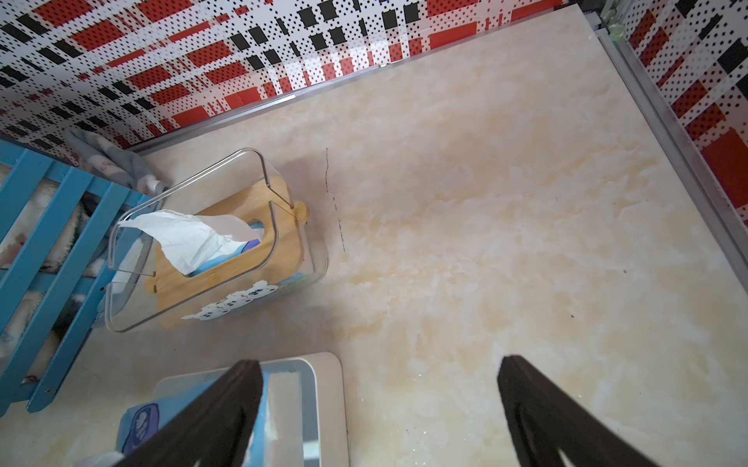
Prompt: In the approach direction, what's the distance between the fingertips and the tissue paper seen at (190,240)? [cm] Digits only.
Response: 18.2

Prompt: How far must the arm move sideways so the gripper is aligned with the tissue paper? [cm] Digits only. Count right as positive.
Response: -20.3

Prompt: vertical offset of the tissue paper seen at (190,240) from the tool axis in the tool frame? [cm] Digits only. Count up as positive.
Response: -4.8

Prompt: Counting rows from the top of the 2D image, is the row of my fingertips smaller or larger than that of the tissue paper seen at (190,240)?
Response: larger

